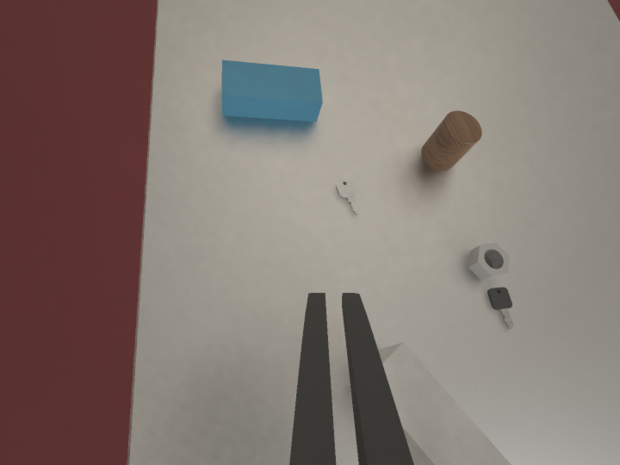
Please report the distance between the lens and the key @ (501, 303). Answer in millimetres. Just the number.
363
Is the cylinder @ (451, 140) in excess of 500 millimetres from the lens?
Nope
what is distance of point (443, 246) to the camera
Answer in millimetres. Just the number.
379
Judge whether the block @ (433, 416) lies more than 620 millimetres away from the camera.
Nope
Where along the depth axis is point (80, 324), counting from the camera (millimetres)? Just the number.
883
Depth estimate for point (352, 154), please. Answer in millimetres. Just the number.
402
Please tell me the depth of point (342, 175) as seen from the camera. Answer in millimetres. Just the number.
389
